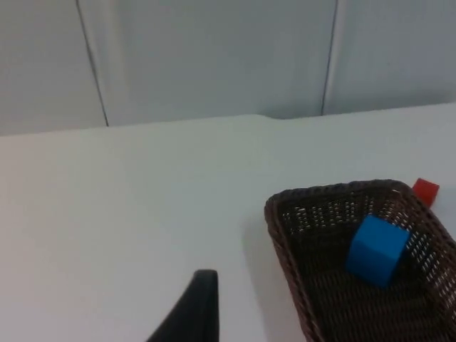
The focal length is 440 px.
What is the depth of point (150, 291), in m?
0.503
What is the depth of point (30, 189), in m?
0.644
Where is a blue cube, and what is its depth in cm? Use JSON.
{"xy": [375, 249], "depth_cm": 47.2}
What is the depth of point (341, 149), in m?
0.724
